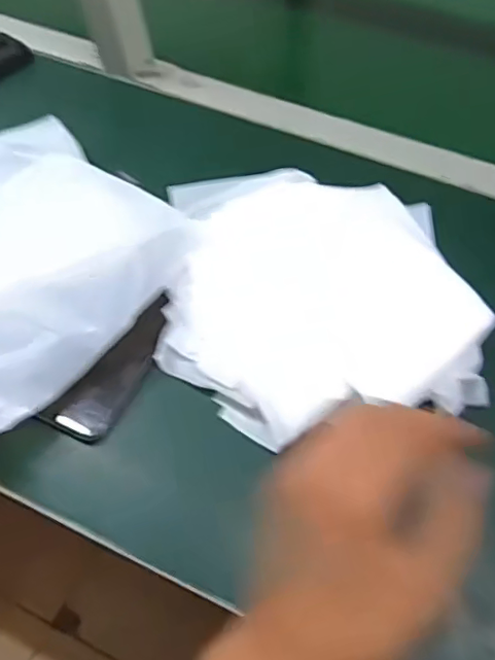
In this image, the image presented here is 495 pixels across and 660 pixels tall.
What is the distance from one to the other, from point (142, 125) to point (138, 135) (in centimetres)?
1.3

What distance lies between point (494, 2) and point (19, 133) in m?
0.729

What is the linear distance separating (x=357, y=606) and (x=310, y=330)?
0.765 feet

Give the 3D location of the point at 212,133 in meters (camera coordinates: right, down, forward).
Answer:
(-0.035, -0.205, 0.604)

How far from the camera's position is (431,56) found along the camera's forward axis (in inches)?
38.65

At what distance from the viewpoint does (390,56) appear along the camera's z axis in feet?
3.391

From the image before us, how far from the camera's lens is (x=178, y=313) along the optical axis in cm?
45.1

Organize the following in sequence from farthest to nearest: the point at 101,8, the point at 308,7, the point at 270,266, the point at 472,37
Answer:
the point at 308,7 > the point at 472,37 > the point at 101,8 > the point at 270,266

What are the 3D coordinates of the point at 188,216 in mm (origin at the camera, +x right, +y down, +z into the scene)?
(-44, -89, 459)

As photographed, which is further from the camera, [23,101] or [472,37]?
[472,37]

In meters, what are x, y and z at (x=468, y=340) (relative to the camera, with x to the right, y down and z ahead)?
(0.156, 0.007, 0.392)

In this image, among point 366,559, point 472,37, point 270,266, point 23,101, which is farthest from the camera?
point 472,37

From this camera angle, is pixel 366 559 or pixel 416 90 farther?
pixel 416 90

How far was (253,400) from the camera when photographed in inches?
15.67

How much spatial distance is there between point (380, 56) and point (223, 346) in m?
0.848

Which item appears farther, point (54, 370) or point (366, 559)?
point (54, 370)

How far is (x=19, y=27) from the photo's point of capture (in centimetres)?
70.6

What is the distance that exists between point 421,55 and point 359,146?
1.867 ft

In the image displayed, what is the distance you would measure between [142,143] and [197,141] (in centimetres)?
5.7

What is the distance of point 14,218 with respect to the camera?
19.23 inches

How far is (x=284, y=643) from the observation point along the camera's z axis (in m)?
0.239

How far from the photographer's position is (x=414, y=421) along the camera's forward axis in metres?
0.272

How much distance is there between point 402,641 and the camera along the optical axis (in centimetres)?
23.1
